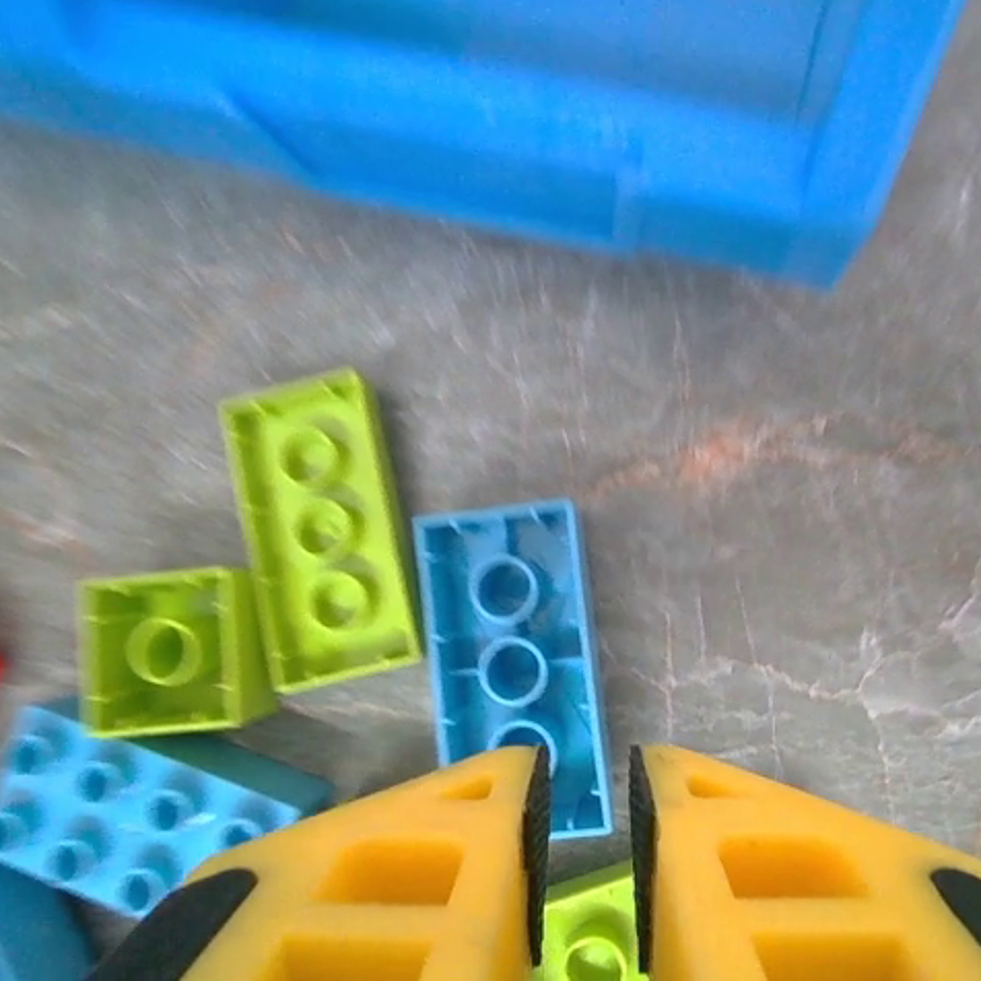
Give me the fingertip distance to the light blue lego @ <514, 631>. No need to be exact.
About 7 cm.
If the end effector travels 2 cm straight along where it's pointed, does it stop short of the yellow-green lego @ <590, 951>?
Yes.
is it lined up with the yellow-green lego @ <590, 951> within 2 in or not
No.
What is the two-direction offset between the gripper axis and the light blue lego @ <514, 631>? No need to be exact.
2 cm to the left and 3 cm down.
